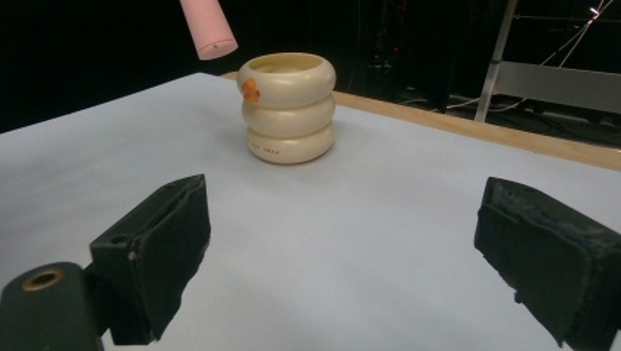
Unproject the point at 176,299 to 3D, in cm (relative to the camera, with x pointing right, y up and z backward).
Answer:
(-3.1, -2.9, -7.4)

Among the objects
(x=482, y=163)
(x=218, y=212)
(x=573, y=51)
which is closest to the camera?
(x=218, y=212)

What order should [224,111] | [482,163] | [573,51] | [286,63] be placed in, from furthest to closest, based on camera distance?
[573,51]
[224,111]
[286,63]
[482,163]

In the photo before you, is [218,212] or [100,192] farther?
[100,192]

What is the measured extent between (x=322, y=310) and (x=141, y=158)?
28.6 centimetres

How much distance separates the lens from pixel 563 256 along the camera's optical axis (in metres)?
0.065

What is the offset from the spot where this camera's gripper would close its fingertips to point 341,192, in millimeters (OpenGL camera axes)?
(22, -10, -193)

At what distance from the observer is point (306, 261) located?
237mm

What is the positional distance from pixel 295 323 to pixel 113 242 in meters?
0.159

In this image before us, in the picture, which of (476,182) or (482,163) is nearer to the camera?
(476,182)

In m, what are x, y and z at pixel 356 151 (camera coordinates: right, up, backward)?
(0.054, 0.028, -0.369)

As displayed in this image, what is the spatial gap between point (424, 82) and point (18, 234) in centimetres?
194.5

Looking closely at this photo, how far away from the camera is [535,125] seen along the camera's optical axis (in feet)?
5.717

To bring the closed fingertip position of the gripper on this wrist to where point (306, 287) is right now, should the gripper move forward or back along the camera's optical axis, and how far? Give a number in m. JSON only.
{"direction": "forward", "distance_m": 0.106}

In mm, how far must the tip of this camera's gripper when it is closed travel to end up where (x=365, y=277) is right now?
132

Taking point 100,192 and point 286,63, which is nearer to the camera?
point 100,192

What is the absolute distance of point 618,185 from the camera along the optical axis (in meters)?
0.299

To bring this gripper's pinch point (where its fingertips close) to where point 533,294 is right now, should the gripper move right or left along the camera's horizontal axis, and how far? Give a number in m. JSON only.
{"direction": "right", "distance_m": 0.043}

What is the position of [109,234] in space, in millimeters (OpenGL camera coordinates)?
(-40, -12, -63)

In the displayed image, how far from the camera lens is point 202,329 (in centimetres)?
19.5

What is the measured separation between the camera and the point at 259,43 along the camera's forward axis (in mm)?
1364

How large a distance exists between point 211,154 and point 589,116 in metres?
2.147

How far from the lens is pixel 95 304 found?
2.53 inches

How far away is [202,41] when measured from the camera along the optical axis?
0.747 feet

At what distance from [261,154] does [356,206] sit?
12.2 centimetres

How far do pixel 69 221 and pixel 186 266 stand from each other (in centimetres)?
27.6

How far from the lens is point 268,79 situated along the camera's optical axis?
29.6 centimetres
